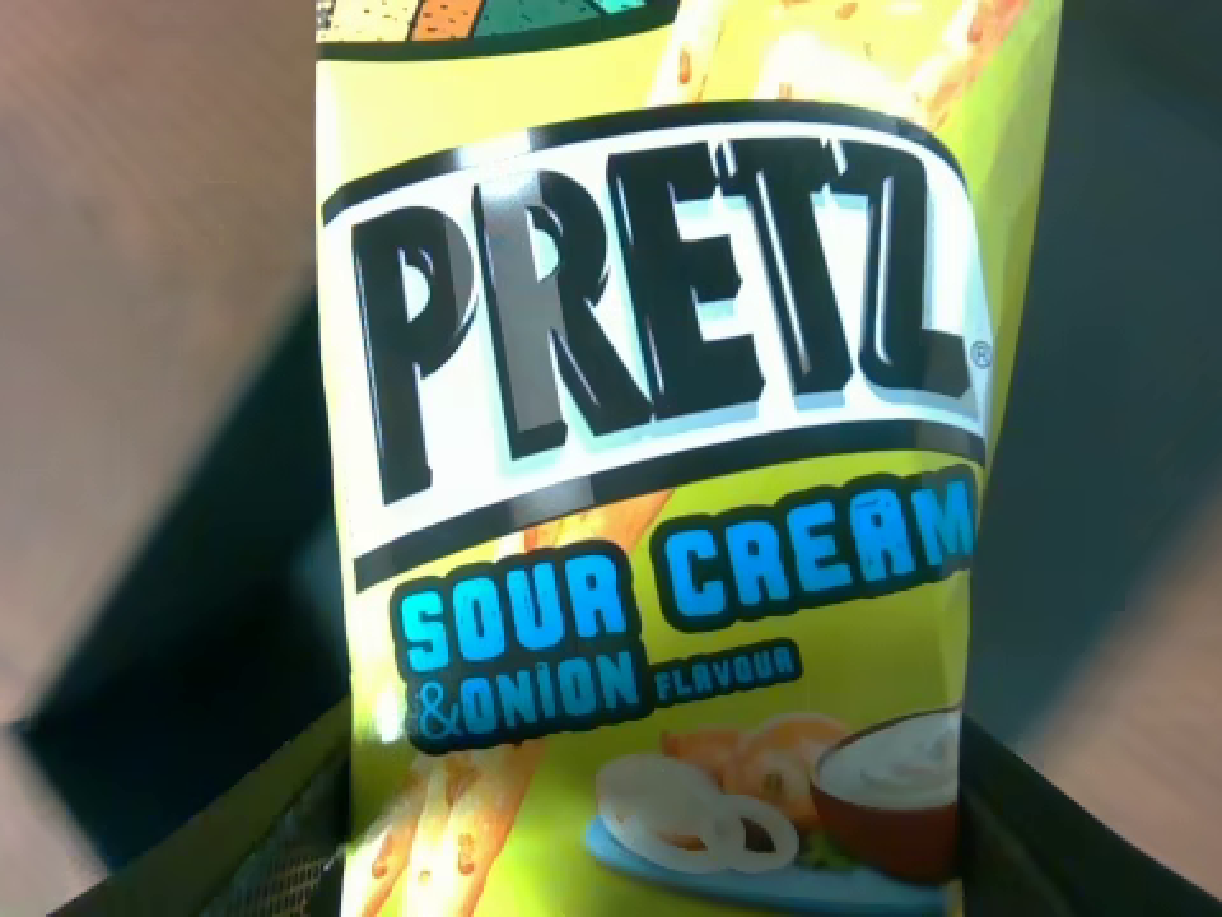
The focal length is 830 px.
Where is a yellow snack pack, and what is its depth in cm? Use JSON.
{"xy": [678, 205], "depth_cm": 7.9}
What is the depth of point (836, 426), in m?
0.077
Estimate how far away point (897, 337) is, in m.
0.078
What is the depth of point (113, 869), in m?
0.060
